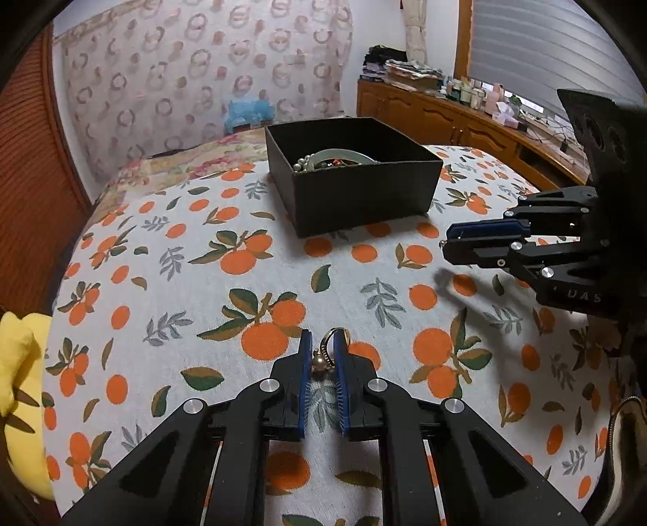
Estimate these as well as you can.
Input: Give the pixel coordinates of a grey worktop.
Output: Not found
